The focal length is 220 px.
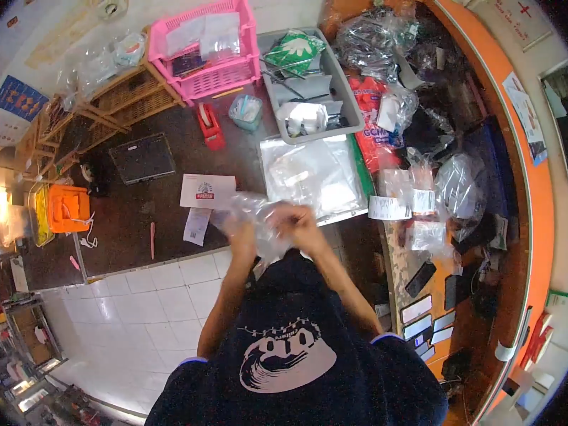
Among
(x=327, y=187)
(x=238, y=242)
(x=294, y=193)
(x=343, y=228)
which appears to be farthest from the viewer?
(x=343, y=228)

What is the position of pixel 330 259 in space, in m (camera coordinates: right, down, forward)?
(0.090, 0.088, 0.405)

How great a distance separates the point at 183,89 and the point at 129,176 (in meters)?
0.403

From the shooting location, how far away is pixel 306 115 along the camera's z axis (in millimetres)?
674

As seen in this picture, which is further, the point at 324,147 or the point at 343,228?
the point at 343,228

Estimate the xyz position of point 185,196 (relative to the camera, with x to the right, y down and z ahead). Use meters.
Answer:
(-0.312, -0.053, 0.643)

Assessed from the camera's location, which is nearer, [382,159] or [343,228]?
[382,159]

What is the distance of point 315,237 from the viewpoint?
409 millimetres

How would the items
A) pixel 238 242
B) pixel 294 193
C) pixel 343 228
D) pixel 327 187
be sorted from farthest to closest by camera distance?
1. pixel 343 228
2. pixel 294 193
3. pixel 327 187
4. pixel 238 242

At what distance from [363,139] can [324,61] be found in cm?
36.4

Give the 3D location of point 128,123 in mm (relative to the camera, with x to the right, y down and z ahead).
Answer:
(-635, -366, 669)

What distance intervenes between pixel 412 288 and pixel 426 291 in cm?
9.4

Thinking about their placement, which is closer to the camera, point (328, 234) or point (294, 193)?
point (294, 193)

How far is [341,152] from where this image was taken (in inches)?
28.29

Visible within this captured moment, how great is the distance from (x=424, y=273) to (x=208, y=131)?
39.46 inches

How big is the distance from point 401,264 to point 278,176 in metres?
0.587

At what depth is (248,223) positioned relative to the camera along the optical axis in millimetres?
415

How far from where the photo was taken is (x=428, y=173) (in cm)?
64.2

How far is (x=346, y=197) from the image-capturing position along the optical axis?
0.697 metres

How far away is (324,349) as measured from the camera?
0.240 metres

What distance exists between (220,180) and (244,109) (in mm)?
247

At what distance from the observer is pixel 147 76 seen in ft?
1.772

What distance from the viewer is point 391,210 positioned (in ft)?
2.246
